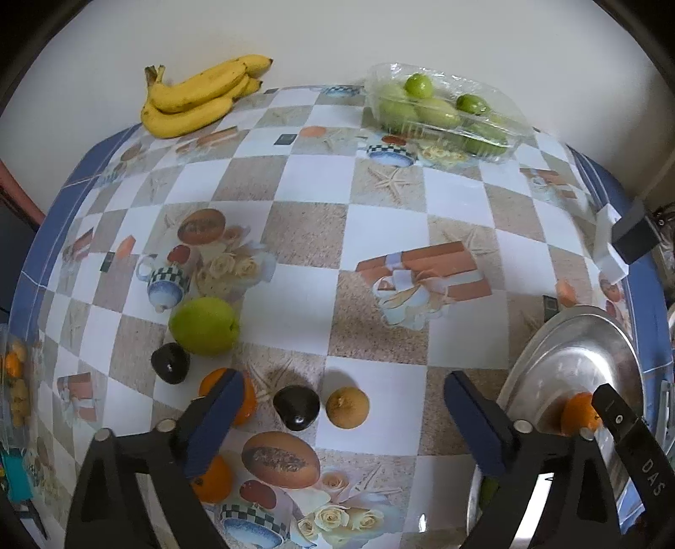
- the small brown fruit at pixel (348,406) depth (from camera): 13.2 centimetres
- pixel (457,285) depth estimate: 17.7 centimetres
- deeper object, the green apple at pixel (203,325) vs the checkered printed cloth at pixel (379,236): the checkered printed cloth
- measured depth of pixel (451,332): 16.5 centimetres
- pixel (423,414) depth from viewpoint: 14.8 centimetres
